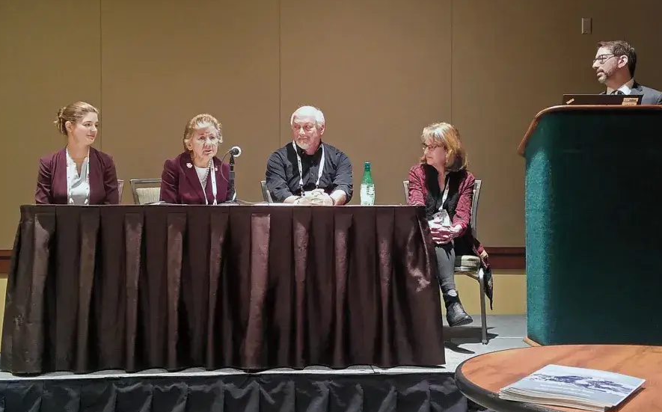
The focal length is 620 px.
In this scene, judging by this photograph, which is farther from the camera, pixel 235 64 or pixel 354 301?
pixel 235 64

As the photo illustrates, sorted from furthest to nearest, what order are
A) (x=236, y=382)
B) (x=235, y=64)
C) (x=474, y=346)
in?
(x=235, y=64), (x=474, y=346), (x=236, y=382)

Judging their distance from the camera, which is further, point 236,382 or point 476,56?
point 476,56

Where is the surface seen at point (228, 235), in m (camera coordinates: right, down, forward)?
(-0.43, 0.12, 2.57)

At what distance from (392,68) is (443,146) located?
1746 millimetres

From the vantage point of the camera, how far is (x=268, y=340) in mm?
2552

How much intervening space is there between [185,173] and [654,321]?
7.38ft

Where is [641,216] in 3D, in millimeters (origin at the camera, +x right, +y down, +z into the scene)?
(1292, 44, 2555)

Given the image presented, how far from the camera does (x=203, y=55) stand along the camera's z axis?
477cm

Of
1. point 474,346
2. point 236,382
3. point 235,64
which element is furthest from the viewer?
point 235,64

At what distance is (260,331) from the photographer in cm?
248

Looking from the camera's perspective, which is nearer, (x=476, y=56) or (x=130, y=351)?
(x=130, y=351)

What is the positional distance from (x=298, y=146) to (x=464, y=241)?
3.41 ft

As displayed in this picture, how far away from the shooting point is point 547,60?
4781mm

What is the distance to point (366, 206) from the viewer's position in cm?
259

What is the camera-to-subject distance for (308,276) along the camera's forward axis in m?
2.56

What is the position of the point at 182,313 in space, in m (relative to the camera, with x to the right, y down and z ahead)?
(-0.60, 0.44, 2.52)

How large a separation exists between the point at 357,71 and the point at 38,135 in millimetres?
2477

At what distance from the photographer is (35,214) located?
8.27ft

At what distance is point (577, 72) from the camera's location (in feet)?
15.6

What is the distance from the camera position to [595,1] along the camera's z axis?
4.75m

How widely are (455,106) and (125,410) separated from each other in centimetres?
340

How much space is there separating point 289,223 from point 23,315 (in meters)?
1.11
